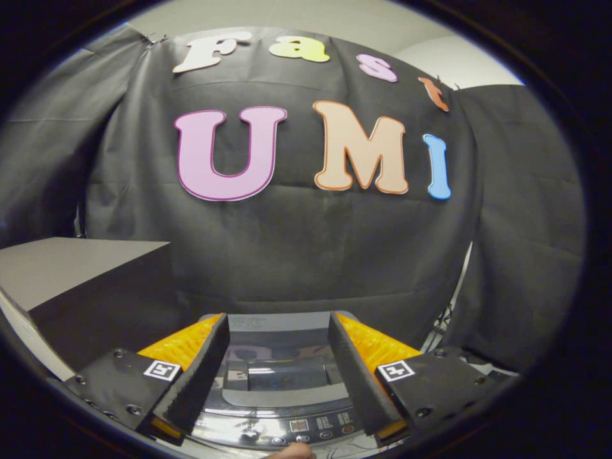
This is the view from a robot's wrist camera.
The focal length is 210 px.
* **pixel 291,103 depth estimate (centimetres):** 47
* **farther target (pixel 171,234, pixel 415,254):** pixel 415,254
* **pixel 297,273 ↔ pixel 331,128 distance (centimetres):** 45
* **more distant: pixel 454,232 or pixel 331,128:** pixel 454,232
